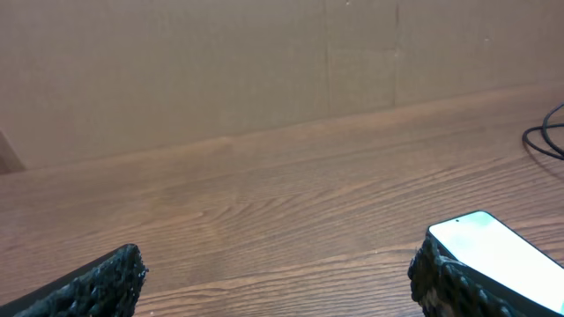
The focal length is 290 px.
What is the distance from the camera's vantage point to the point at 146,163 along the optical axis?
55.7 centimetres

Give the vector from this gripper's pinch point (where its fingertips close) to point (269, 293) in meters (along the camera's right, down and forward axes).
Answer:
(-0.012, 0.096, 0.180)

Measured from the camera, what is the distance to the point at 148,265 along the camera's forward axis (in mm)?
330

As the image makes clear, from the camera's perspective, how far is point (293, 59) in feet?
1.85

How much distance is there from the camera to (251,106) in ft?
1.96

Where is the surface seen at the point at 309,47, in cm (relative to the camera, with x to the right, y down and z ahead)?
(5.2, -21.9, 55.8)

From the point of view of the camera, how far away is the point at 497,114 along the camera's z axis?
1.727 feet

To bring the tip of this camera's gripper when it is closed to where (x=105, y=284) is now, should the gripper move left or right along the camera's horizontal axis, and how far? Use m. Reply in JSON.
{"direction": "left", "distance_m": 0.047}

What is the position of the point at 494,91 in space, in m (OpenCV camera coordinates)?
(0.468, -0.150, 0.626)

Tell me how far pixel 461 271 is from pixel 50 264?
0.45m

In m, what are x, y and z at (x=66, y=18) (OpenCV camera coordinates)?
(-0.371, -0.240, 0.486)

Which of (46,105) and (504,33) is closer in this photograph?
(46,105)

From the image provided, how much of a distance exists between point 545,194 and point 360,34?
0.40 m

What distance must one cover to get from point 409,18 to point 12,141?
0.83 metres

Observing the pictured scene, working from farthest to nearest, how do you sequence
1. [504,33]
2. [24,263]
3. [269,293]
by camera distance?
[504,33] → [24,263] → [269,293]

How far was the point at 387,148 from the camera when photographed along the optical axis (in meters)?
0.48

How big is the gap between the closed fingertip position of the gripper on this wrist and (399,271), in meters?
0.23

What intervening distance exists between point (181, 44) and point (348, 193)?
40.2cm

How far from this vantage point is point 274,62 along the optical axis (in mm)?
563

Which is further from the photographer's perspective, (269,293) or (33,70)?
(33,70)

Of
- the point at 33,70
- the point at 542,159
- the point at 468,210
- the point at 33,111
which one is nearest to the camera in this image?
the point at 468,210

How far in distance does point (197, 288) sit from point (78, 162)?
1.596 feet

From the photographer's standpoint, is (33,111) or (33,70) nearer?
(33,70)

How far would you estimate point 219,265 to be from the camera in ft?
1.03

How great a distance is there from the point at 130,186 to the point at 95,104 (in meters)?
0.20

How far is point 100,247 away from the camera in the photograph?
0.37 m

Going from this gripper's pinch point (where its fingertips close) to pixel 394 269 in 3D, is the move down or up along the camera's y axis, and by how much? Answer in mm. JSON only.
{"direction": "down", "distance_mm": 75}
